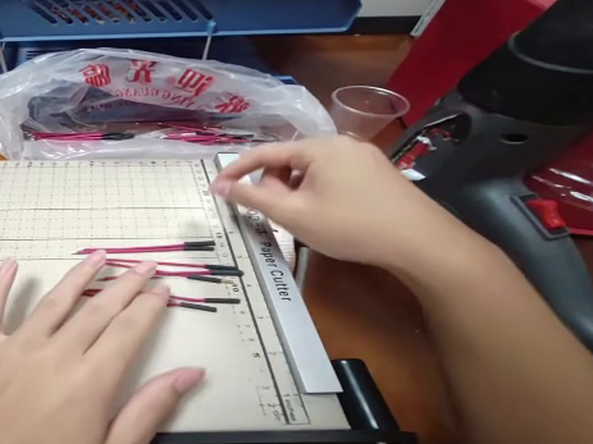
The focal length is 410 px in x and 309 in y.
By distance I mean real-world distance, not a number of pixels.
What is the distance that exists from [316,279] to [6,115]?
302mm

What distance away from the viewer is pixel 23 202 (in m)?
0.245

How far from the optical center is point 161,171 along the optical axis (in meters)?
0.313

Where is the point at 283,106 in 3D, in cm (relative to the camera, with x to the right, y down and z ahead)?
(-1.3, -13.5, 39.4)

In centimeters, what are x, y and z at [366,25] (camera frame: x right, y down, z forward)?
(9.5, -40.7, 75.4)

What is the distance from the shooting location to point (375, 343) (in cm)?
31.1

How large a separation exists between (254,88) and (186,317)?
27.0 centimetres

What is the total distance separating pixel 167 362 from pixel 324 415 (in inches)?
3.10

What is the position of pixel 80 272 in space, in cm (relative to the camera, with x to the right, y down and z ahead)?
(-10.8, 3.7, 19.5)

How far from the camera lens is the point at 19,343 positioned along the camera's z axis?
0.148m

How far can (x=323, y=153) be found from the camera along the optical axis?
0.235 meters

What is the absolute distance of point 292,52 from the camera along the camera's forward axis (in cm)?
69.3

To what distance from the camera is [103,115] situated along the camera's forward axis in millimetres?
399

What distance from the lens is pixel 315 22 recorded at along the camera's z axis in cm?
40.2

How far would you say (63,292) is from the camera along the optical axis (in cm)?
18.1
